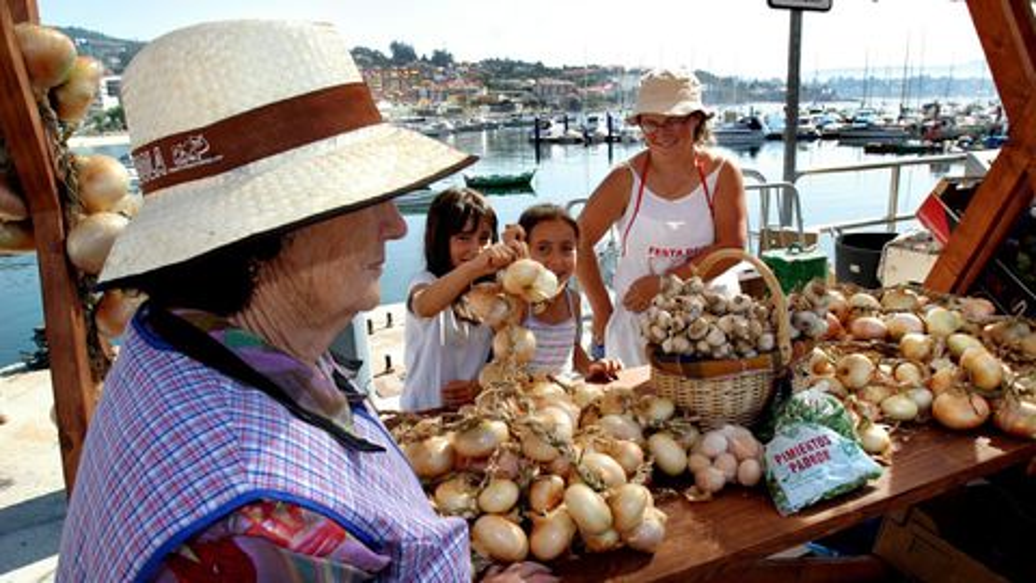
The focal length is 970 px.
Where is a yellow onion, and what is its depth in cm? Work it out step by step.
Position in the image: (44, 55)
Opposite edges: (26, 22), (57, 83)
Apparent size = √((57 − 26)² + (83 − 22)²) = 68 px
True size ≈ 9.8 cm
Depth = focal length × true size / apparent size = 970 × 9.8 / 68 = 139.8 cm
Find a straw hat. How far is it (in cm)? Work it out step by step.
Position in the image: (255, 141)
Opposite edges: (134, 163), (467, 154)
Apparent size = √((467 − 134)² + (163 − 154)²) = 333 px
True size ≈ 33.5 cm
Depth = focal length × true size / apparent size = 970 × 33.5 / 333 = 97.6 cm
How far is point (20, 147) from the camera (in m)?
1.39
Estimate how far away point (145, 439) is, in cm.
90.1
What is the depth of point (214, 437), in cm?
88.8
